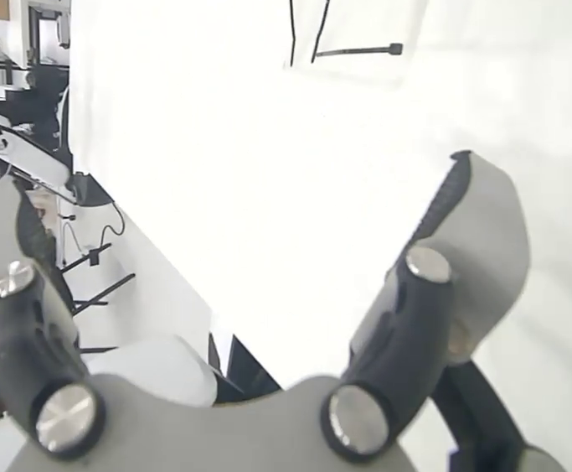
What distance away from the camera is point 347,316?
0.26 metres

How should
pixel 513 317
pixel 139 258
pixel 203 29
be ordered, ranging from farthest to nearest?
pixel 139 258 > pixel 203 29 > pixel 513 317

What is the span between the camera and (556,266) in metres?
0.18

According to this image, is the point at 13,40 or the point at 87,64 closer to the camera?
the point at 87,64

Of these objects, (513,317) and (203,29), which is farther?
(203,29)

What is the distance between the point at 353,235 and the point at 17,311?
0.20 m

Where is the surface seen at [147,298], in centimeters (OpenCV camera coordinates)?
(-79.3, 33.5, 220.1)

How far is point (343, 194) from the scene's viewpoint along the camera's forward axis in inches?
9.63

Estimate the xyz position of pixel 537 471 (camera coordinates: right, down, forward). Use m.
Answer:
(0.042, 0.038, 0.082)

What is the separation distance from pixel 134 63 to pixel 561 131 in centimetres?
44.7

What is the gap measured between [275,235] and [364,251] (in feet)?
0.25

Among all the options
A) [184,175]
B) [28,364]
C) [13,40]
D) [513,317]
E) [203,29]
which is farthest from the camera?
[13,40]

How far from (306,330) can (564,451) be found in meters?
0.14

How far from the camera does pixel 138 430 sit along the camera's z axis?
0.06m

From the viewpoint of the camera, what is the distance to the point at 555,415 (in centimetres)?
19.0

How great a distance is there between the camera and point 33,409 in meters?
0.06

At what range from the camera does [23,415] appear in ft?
0.21

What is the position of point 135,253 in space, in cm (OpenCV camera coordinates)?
(-90.0, 8.7, 223.7)

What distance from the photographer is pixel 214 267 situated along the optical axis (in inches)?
14.45

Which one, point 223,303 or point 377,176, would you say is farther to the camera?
point 223,303

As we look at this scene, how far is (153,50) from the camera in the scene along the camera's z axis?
396mm

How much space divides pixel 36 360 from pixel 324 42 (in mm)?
234

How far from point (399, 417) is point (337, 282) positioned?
0.616ft
